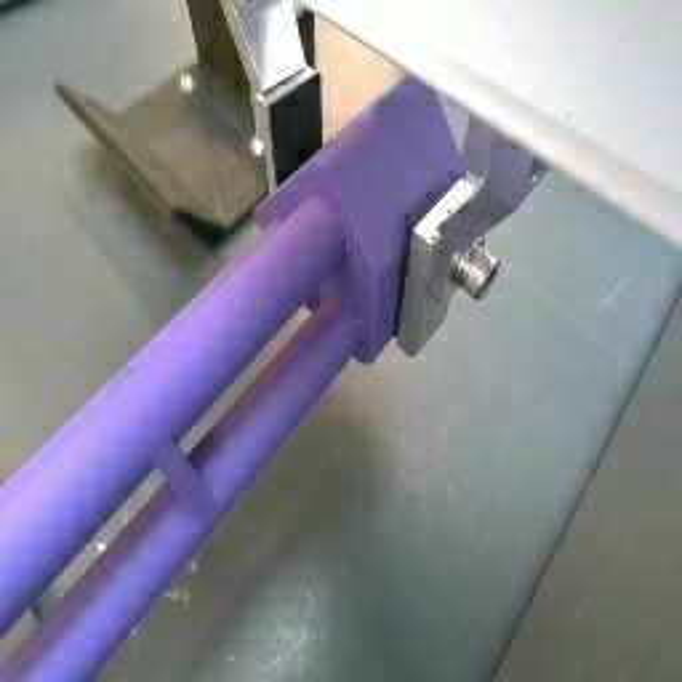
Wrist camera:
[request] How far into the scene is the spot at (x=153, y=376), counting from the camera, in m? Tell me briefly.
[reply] The scene depth at the spot at (x=153, y=376) is 0.092 m.
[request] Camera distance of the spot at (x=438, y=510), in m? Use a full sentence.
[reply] The camera sees the spot at (x=438, y=510) at a depth of 0.182 m.
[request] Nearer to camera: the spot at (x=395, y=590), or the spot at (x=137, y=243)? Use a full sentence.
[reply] Comparing how far the spot at (x=395, y=590) and the spot at (x=137, y=243) are from the camera, the nearer is the spot at (x=395, y=590).
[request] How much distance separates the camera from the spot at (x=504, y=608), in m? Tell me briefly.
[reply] The spot at (x=504, y=608) is at a depth of 0.166 m.
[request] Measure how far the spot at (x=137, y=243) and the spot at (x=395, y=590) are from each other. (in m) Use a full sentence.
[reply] In the real scene, the spot at (x=137, y=243) and the spot at (x=395, y=590) are separated by 0.201 m, point to point.
